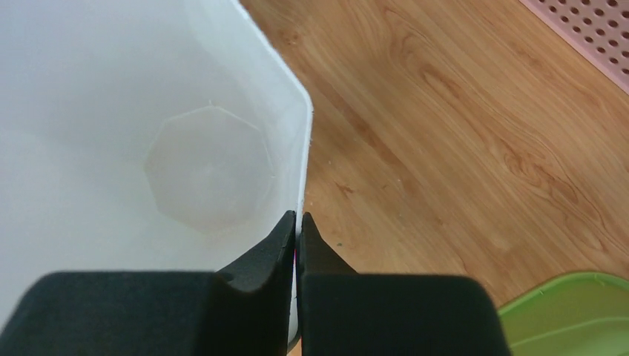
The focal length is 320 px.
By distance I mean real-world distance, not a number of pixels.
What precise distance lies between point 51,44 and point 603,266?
50.0cm

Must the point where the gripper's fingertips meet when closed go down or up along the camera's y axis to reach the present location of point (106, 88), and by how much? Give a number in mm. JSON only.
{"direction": "up", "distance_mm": 81}

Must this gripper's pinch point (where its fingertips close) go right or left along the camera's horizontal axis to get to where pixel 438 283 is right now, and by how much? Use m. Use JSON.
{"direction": "right", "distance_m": 0.019}

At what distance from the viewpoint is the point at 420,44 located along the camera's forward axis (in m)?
0.354

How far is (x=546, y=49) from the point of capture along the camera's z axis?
0.324m

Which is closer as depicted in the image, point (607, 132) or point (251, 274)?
point (251, 274)

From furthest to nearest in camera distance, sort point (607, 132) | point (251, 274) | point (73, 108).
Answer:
point (607, 132), point (73, 108), point (251, 274)

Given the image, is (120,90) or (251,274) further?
(120,90)

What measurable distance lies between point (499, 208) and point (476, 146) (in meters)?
0.071

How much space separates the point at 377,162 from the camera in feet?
1.210

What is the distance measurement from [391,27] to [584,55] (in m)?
0.193

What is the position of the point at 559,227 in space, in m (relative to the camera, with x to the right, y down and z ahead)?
(0.256, 0.053, 0.326)

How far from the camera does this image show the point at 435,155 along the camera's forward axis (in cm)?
35.3

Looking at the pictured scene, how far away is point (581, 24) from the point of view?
0.293 metres

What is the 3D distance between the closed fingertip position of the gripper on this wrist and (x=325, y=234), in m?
0.244

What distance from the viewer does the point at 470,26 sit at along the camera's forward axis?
34.1cm

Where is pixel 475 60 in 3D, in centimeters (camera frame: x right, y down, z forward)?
(17.7, -12.4, 34.1)

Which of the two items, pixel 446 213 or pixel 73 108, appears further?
pixel 446 213

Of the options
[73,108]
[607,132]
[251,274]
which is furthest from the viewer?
[607,132]

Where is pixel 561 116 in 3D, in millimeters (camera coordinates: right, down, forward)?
(256, -61, 323)

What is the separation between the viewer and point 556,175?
32.5cm

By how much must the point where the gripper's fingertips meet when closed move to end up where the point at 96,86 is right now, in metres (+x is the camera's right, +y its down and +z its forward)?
(-0.144, -0.082, 0.070)

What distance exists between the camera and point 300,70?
388 mm

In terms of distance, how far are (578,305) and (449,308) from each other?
0.365m

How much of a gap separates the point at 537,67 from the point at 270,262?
0.369m

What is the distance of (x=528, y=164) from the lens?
13.04 inches

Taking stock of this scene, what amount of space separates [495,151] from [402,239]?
0.138 metres
